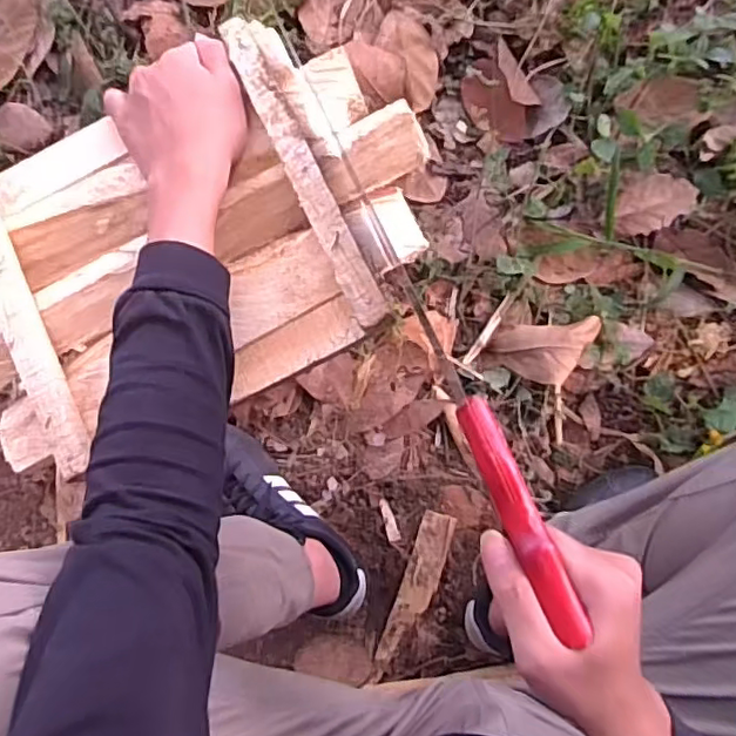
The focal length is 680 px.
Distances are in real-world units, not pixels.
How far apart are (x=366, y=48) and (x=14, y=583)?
2.186ft

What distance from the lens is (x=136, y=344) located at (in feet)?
1.419

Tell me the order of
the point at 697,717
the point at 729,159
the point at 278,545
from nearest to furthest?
the point at 697,717 → the point at 278,545 → the point at 729,159

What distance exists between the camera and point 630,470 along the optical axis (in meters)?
0.754

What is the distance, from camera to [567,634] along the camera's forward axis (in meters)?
0.336

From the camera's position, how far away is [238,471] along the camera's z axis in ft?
2.448

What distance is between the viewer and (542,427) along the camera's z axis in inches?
29.92

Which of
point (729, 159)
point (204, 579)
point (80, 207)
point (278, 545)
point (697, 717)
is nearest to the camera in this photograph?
point (204, 579)

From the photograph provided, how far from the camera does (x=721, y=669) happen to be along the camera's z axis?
1.542 feet

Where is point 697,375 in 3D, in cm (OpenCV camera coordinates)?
(36.3, 0.8, 74.6)

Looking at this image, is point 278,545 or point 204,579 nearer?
point 204,579

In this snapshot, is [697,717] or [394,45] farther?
[394,45]

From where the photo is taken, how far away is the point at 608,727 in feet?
1.119

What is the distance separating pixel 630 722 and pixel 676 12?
735mm

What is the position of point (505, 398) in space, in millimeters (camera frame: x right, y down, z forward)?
(155, 35, 761)

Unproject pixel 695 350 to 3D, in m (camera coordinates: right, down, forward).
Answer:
(0.360, -0.019, 0.747)

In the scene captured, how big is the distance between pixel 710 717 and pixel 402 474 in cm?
39.8

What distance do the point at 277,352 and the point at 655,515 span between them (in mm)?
341

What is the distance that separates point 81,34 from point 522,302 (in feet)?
1.903

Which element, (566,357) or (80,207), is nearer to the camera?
(80,207)

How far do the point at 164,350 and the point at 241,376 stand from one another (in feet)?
0.220

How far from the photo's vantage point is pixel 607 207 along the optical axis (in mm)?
750

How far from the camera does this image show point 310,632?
31.19 inches
